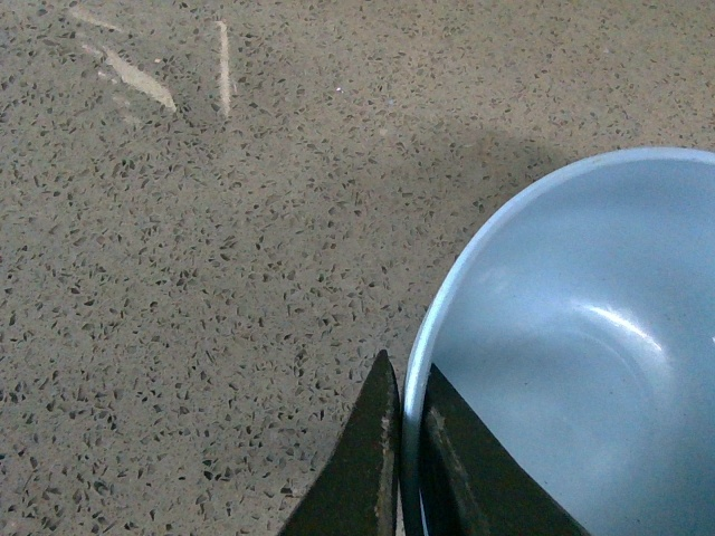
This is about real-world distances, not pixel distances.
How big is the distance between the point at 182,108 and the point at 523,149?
0.128 m

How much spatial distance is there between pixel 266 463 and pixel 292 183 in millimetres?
90

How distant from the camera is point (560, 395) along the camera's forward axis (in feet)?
0.429

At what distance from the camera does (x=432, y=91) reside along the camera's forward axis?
0.176 metres

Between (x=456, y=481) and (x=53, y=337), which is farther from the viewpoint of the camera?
(x=53, y=337)

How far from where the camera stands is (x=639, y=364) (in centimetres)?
13.3

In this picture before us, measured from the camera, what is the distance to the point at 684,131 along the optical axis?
0.188m

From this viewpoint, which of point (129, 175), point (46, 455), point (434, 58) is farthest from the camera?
point (434, 58)

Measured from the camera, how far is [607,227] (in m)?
0.120

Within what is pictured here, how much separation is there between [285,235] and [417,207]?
0.156 ft

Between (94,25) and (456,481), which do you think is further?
(94,25)

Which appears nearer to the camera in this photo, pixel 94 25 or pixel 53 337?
pixel 53 337

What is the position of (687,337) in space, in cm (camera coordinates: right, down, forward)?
(9.7, 1.9, 13.0)

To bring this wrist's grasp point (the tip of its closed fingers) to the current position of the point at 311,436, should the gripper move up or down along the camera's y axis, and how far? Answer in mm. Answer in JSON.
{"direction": "down", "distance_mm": 26}

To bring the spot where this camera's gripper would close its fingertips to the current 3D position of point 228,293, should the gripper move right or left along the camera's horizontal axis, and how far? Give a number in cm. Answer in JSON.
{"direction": "left", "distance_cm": 4.9}

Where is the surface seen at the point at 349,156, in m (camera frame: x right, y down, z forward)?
(-0.003, -0.043, 0.161)

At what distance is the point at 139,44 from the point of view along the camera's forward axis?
0.165m

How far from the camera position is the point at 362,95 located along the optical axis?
0.561ft

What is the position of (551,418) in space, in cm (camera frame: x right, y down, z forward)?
(5.7, 4.2, 12.9)

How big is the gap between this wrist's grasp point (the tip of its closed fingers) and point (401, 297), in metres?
0.048

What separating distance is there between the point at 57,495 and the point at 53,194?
0.294 feet

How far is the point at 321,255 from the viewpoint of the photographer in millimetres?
148

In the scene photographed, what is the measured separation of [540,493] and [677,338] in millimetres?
98

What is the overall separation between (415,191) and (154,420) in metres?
0.111

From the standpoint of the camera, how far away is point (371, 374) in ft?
0.293

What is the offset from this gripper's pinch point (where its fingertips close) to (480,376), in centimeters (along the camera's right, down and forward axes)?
(2.6, 0.7, 2.3)

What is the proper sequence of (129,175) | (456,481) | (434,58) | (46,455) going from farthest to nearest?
(434,58), (129,175), (46,455), (456,481)
